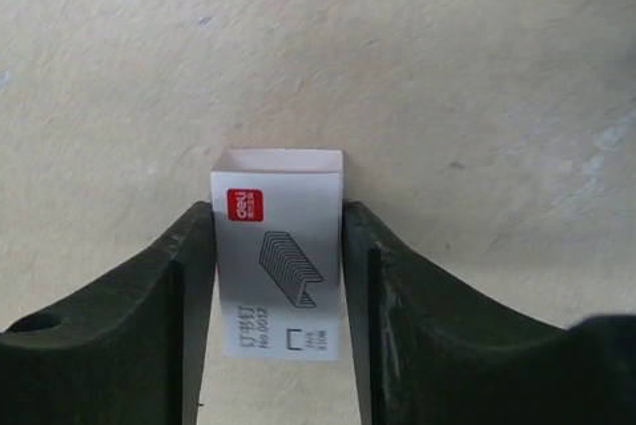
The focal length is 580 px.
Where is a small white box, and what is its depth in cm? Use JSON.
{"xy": [276, 185], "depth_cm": 13.4}
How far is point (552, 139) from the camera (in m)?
0.14
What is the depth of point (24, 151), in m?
0.15
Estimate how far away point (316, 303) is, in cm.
14.4
